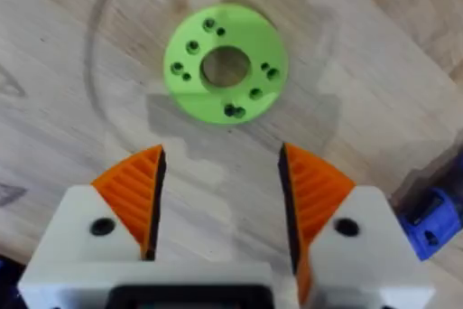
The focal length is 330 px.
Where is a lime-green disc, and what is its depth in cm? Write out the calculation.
Location: (226, 25)
Edge pixels: (171, 92), (279, 38)
Apparent size = √((279 - 171)² + (92 - 38)²) = 121 px
Physical size ≈ 8.6 cm
Depth = focal length × physical size / apparent size = 330 × 8.6 / 121 = 23.5 cm
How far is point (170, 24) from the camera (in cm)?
24.0
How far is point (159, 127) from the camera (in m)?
0.281
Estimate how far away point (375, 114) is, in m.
0.277
